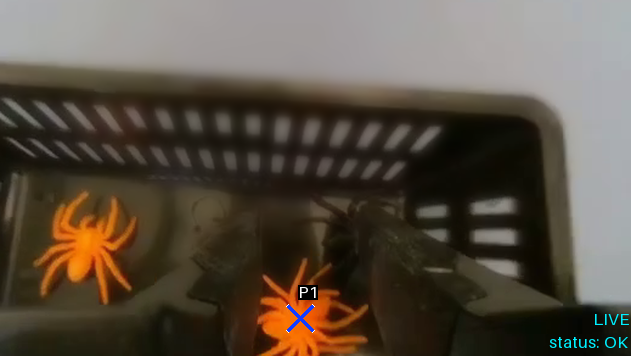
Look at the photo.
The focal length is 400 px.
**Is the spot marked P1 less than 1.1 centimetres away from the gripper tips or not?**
no

